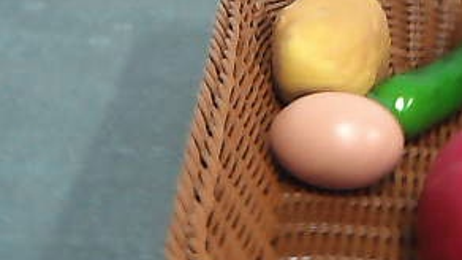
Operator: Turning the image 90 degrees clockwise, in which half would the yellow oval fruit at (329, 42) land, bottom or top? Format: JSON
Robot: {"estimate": "bottom"}
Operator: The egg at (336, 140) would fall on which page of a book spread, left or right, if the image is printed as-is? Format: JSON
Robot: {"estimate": "right"}
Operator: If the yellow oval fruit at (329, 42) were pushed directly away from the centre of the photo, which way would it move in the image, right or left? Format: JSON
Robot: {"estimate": "right"}
